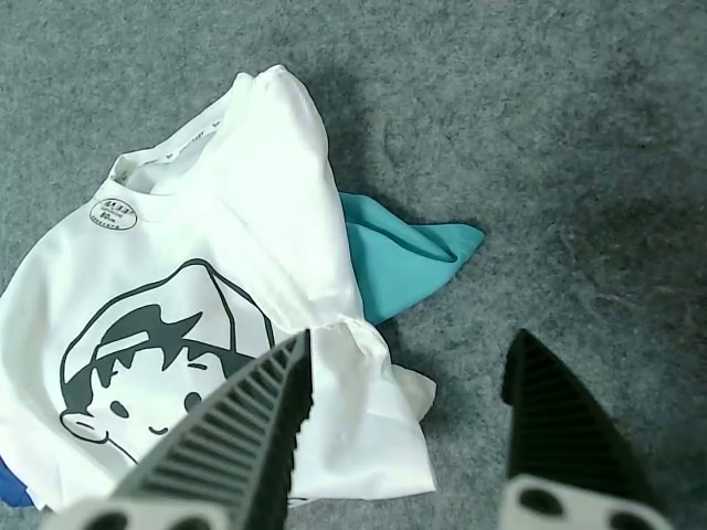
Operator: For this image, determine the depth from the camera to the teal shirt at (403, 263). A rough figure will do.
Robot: About 28 cm.
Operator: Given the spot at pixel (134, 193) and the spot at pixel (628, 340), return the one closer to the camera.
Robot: The spot at pixel (628, 340).
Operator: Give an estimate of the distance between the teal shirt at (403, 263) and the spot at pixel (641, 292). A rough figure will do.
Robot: About 12 cm.
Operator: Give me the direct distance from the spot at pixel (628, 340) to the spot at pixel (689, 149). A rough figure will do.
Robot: About 10 cm.
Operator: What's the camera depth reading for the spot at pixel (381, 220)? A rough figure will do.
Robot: About 29 cm.
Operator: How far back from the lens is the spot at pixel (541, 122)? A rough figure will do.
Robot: About 28 cm.
